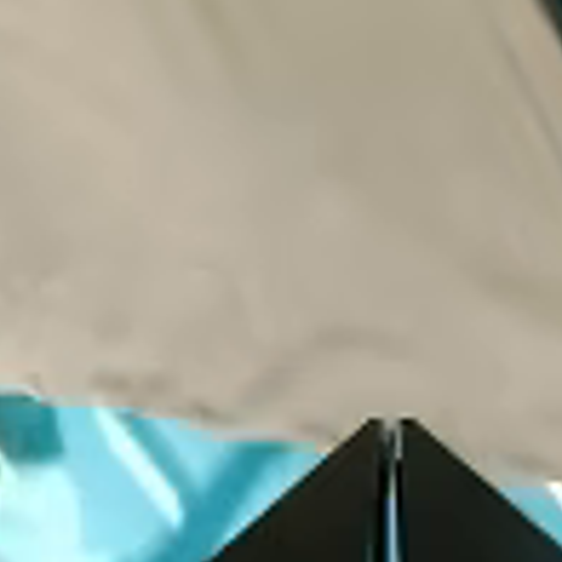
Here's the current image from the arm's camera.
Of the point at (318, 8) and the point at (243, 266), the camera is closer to the point at (318, 8).
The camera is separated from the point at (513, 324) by 13.0 in.
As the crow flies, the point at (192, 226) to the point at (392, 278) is 2.7 in.
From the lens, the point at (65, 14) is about 14.0 in away.
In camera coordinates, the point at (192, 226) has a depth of 15.1 in.
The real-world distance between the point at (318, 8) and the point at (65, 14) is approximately 3.5 in.
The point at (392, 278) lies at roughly 13.6 in from the camera.
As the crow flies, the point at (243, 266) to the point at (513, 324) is 3.4 in.
